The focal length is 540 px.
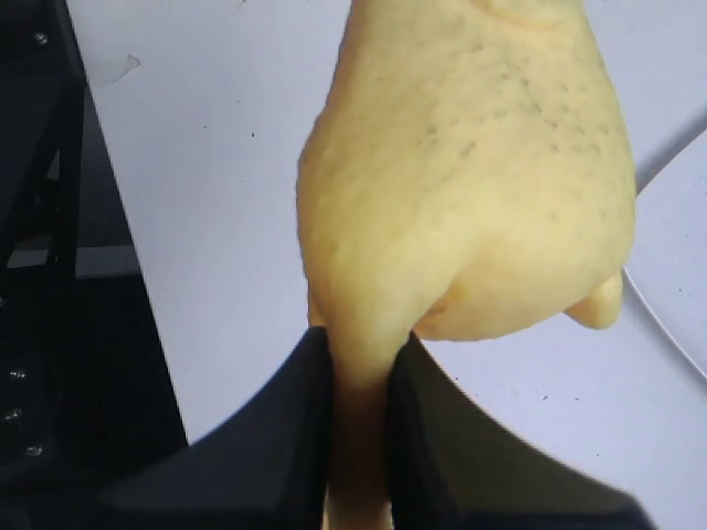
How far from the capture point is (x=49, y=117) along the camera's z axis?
1.448ft

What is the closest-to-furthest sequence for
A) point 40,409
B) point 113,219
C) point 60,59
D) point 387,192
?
1. point 387,192
2. point 40,409
3. point 60,59
4. point 113,219

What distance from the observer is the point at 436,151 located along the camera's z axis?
0.106 m

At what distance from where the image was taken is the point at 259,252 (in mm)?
413

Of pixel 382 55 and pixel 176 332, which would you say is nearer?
pixel 382 55

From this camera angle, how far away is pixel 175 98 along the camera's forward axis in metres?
0.438

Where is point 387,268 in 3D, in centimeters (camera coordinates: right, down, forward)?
(0.6, 0.5, 9.8)

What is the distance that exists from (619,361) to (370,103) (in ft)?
1.188

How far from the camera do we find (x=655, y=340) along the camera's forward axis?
399 millimetres

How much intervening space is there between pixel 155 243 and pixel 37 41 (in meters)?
0.182

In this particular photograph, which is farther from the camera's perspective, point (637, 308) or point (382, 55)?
point (637, 308)

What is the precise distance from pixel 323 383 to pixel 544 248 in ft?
0.167

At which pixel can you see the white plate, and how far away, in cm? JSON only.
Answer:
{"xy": [676, 254], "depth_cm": 40.6}

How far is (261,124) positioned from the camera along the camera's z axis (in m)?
0.433

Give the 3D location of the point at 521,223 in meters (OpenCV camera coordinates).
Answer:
(0.033, -0.004, 0.107)

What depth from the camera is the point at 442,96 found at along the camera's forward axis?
0.111 m

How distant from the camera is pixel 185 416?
386 mm

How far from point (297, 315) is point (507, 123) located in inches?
12.25
